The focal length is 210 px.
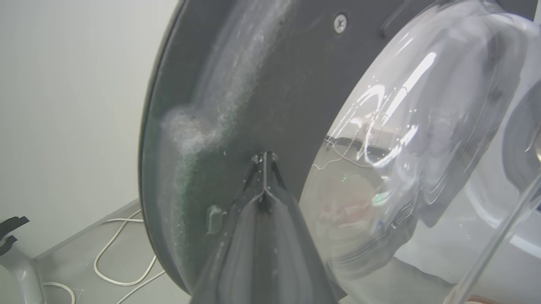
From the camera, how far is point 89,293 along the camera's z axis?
0.536 meters

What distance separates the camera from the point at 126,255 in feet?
2.062

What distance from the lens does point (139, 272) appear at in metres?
0.584

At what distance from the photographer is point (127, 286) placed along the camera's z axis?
555 mm

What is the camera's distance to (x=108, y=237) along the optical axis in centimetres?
68.1

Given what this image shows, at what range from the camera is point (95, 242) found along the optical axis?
2.197 feet

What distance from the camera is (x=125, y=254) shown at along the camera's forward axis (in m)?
0.631
